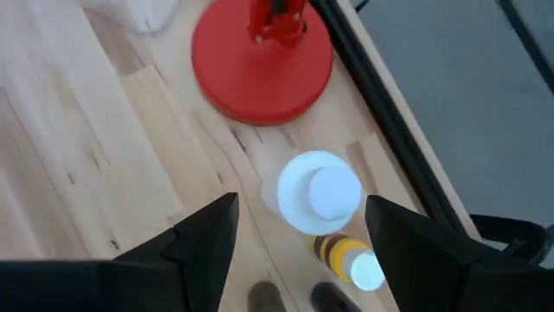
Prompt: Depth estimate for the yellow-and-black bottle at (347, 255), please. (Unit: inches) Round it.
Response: 9in

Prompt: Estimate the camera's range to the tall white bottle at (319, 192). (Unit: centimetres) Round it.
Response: 15cm

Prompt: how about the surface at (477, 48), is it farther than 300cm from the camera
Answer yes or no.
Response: no

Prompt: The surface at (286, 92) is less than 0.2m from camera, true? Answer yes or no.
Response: no

